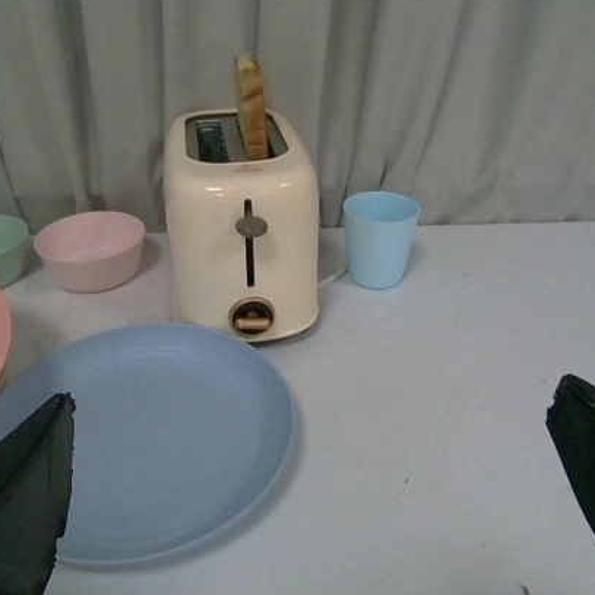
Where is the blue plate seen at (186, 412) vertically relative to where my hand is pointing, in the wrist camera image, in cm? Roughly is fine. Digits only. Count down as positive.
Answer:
26
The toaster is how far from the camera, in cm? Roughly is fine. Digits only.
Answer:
46
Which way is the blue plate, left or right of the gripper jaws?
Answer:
left
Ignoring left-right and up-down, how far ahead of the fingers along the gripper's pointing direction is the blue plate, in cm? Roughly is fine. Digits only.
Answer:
26
